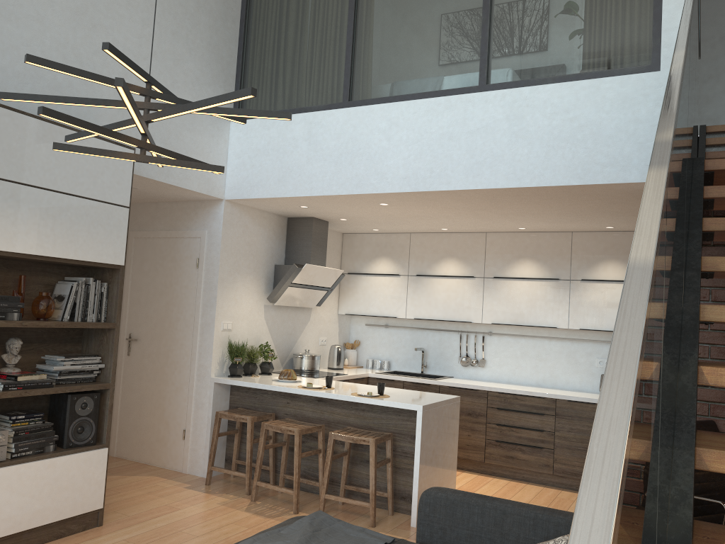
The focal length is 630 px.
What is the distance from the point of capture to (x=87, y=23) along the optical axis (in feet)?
14.0

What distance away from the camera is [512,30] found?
4.46 m

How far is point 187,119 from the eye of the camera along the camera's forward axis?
5.11 metres

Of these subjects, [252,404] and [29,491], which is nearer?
[29,491]

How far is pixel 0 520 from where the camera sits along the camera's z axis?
3.46 meters

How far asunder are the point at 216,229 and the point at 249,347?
111 cm

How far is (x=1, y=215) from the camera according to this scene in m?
3.42

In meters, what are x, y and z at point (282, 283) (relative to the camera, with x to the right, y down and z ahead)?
(-0.75, 0.11, 5.95)

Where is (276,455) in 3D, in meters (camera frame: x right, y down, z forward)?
(-0.73, 1.55, 5.29)

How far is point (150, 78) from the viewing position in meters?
2.35

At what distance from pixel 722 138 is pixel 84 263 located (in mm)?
4513

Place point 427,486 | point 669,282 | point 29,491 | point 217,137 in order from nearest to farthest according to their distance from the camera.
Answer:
point 669,282, point 29,491, point 427,486, point 217,137

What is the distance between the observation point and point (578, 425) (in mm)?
5675

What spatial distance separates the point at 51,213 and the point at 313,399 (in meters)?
2.48

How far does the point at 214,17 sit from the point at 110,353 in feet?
9.85

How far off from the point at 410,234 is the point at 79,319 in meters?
3.81

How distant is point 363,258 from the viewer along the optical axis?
719 centimetres

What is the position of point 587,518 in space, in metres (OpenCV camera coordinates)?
(0.14, 0.16, 0.40)

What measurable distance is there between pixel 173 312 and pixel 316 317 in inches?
66.8

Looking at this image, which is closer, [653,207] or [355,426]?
[653,207]

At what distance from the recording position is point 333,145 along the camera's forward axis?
5.03 meters

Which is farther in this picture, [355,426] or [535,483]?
[535,483]

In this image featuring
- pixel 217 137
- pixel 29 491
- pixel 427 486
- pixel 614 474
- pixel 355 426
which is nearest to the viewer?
pixel 614 474
